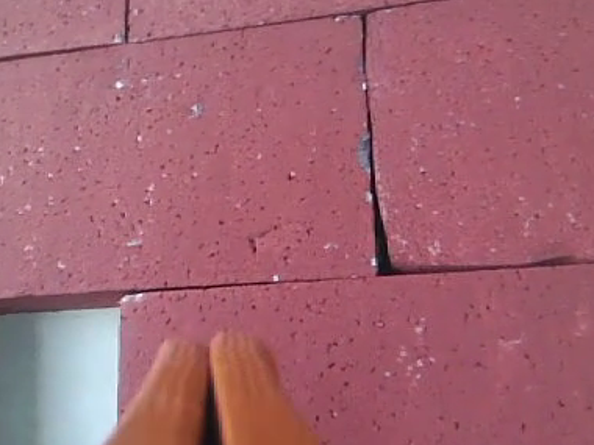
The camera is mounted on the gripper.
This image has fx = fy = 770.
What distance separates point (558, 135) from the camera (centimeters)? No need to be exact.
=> 32 cm
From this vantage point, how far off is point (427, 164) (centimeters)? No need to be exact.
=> 32 cm
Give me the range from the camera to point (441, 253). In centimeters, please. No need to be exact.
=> 31 cm
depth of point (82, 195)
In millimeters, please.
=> 347 mm
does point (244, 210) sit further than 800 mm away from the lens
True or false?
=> false
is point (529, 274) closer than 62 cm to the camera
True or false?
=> true
